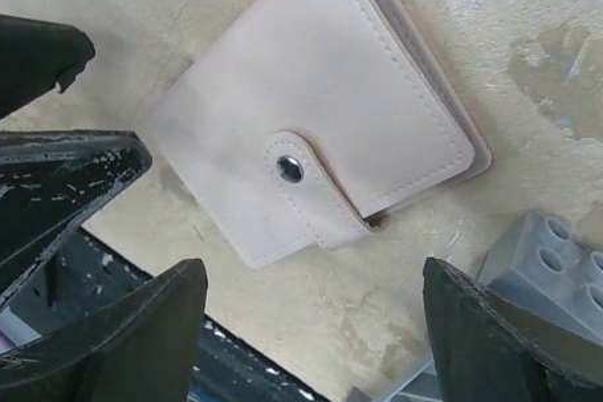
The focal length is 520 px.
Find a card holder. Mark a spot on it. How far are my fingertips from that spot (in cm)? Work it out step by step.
Where the fingertips would meet: at (311, 271), depth: about 14.9 cm
Card holder: at (320, 114), depth: about 15.6 cm
Forward = object depth - fingertip depth = 15.6 - 14.9 = 0.7 cm
Right of the fingertips: about 0.2 cm
Down from the fingertips: about -4.6 cm
Distance = sqrt(forward^2 + right^2 + down^2) = sqrt(0.7^2 + 0.2^2 + (-4.6)^2) = 4.7 cm
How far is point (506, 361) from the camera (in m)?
0.08
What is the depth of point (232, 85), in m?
0.17
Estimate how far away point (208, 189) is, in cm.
19.3
